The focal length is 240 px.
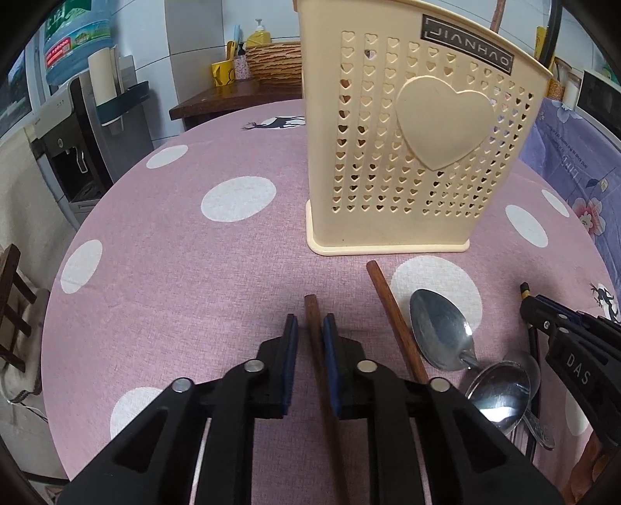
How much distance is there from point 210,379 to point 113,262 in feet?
0.480

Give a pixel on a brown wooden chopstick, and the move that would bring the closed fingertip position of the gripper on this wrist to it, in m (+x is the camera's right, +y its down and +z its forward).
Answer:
(311,315), offset (0.001, -0.004, 0.003)

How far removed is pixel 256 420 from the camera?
0.318 ft

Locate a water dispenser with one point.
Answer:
(70,117)

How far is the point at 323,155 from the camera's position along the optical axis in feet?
0.347

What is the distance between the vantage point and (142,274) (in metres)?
0.152

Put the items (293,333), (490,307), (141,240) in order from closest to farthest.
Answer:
(293,333) < (490,307) < (141,240)

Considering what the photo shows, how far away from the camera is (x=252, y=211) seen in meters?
0.192

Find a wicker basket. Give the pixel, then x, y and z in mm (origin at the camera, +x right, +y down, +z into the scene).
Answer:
[271, 65], at (-104, -514, 467)

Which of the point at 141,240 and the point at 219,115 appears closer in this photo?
the point at 141,240

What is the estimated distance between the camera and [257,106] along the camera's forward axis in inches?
16.04

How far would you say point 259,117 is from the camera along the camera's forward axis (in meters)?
0.354

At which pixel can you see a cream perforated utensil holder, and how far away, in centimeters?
[418,155], 10.2 centimeters

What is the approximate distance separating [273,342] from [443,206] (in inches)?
4.96

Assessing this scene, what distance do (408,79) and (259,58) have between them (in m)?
0.634

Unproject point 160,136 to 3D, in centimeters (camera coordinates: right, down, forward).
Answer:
(-54.3, -44.9, 64.6)

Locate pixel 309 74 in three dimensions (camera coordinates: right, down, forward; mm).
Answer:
(-1, -75, 75)

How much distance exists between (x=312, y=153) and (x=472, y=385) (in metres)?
0.146

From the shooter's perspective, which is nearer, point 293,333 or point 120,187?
point 293,333

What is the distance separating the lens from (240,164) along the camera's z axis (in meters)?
0.245

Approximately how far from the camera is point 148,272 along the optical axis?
0.154 m
